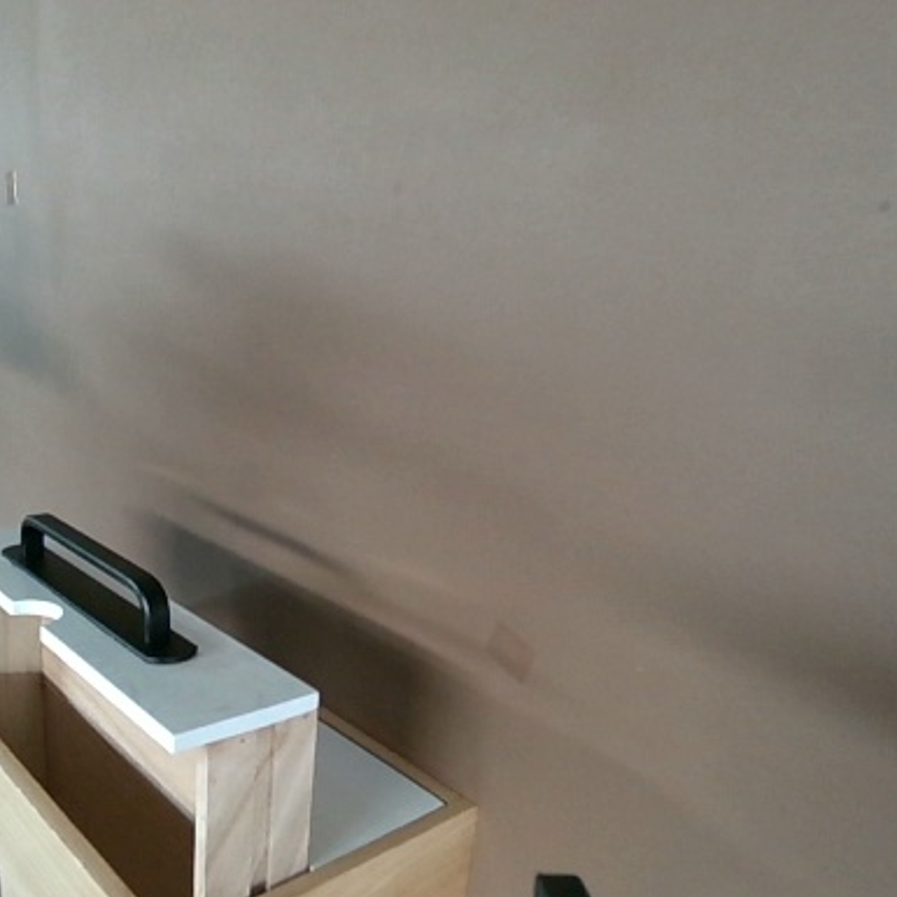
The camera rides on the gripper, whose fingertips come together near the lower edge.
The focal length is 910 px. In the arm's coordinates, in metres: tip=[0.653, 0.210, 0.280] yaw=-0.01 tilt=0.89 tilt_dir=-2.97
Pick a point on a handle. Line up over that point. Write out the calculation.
Handle: at (138, 623)
Going straight down, the gripper lands at: (871, 591)
Gap right in the picture ≈ -0.291 m
Gap up in the picture ≈ -0.050 m
Picture right, in the arm's axes = (cos(yaw), sin(yaw)) = (cos(-0.01), sin(-0.01)) = (1.000, -0.010)
Picture up, in the arm's axes = (-sin(yaw), cos(yaw)) = (0.010, 1.000)
Move = gap right × picture right + gap up × picture up = -0.291 × (1.000, -0.010) + (-0.050) × (0.010, 1.000) = (-0.291, -0.047) m
Goal = tip + move = (0.653, 0.210) + (-0.291, -0.047) = (0.362, 0.163) m
Distance to move = √((-0.291)² + (-0.047)²) = 0.295 m
Lined up before moving (within 0.02 m)? 0.295 ≥ 0.02, so no
